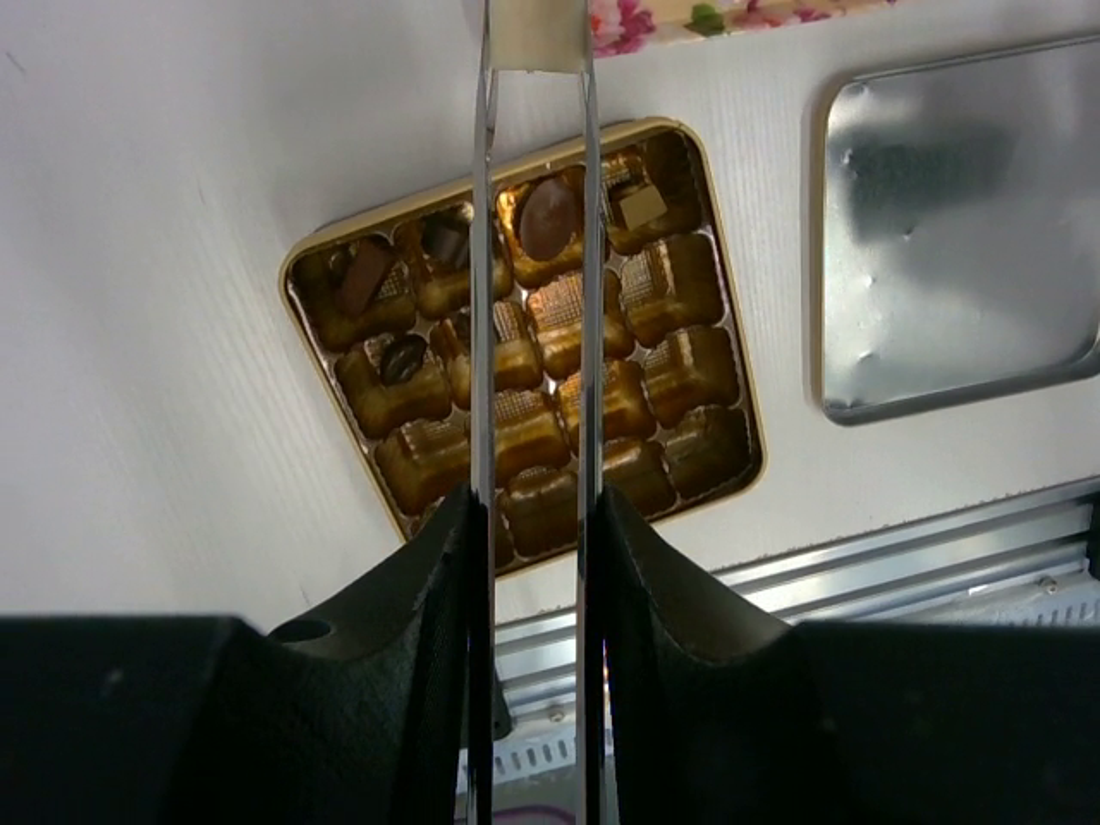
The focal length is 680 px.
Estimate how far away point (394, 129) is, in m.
0.301
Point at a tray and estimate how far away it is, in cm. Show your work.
Location: (959, 207)
Edges: (959, 61), (959, 403)
Apparent size = 403 - 61 = 342 px
Actual size ≈ 18.6 cm
Distance from the camera = focal length · actual size / apparent size = 680 · 18.6 / 342 = 37.0 cm
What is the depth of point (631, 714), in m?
0.079
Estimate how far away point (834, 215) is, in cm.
34.5
